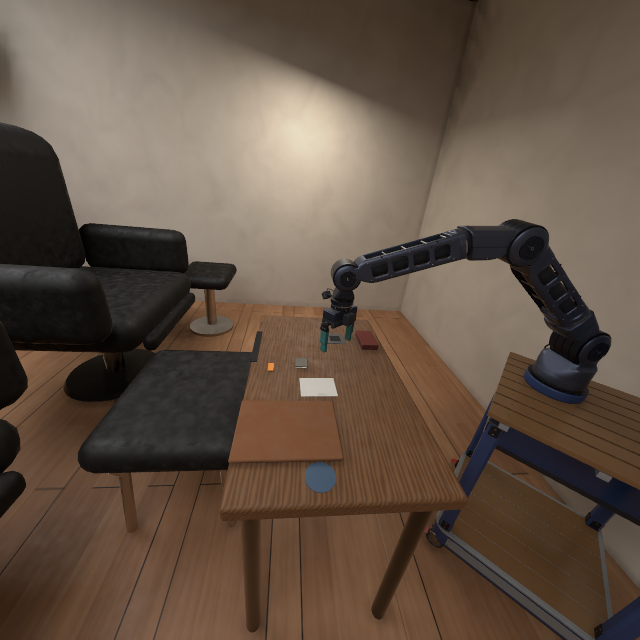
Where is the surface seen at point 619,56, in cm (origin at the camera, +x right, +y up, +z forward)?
(151.9, 133.6, 137.9)

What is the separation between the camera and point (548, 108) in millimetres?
1752

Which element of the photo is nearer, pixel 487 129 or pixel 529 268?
pixel 529 268

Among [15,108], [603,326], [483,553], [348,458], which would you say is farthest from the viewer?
[15,108]

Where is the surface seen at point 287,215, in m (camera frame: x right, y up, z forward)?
(-0.378, 1.215, 3.163)

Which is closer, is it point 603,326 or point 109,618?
point 109,618

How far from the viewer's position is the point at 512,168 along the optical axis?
2.02 meters

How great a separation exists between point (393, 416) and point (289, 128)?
302.2 cm

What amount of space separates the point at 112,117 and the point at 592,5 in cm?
369.3

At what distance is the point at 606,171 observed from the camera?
4.640ft

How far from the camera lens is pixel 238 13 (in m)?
2.39

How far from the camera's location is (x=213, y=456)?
1.01 m

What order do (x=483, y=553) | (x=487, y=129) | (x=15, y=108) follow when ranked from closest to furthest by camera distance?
1. (x=483, y=553)
2. (x=487, y=129)
3. (x=15, y=108)

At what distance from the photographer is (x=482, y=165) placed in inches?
91.94

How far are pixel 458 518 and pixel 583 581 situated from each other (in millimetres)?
465

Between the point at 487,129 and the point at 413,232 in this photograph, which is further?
the point at 413,232

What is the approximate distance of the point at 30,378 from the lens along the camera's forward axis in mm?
2012

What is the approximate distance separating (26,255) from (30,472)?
1216 mm

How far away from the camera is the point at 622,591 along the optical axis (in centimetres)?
120.3

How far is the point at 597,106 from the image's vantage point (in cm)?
147.0

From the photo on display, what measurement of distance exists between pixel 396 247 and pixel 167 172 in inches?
120.89

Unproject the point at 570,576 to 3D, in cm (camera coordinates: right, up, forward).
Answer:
(101.2, -103.6, 109.9)

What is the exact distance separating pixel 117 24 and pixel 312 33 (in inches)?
66.41
